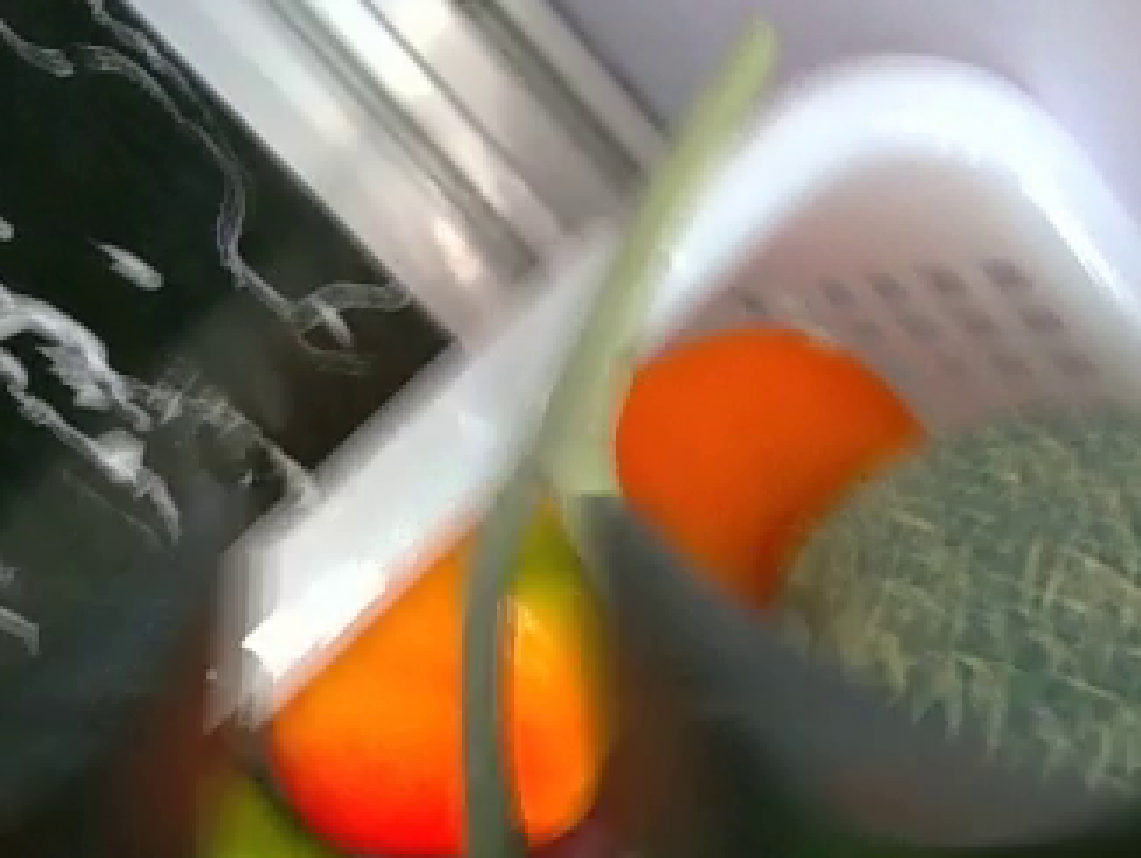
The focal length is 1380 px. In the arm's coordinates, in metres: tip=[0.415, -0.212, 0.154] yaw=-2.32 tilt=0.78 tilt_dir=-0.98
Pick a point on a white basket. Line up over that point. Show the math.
White basket: at (908, 208)
Spot straight below the gripper: (351, 453)
Gap right in the picture ≈ 0.094 m
Gap up in the picture ≈ 0.033 m
Picture right, in the arm's axes = (cos(yaw), sin(yaw)) = (cos(-2.32), sin(-2.32)) = (-0.681, -0.732)
Picture up, in the arm's axes = (-sin(yaw), cos(yaw)) = (0.732, -0.681)
Move = gap right × picture right + gap up × picture up = 0.094 × (-0.681, -0.732) + 0.033 × (0.732, -0.681) = (-0.040, -0.091) m
Goal = tip + move = (0.415, -0.212) + (-0.040, -0.091) = (0.375, -0.303) m
Distance to move = √((-0.040)² + (-0.091)²) = 0.099 m
Lined up to begin with (within 0.02 m)? 0.099 ≥ 0.02, so no
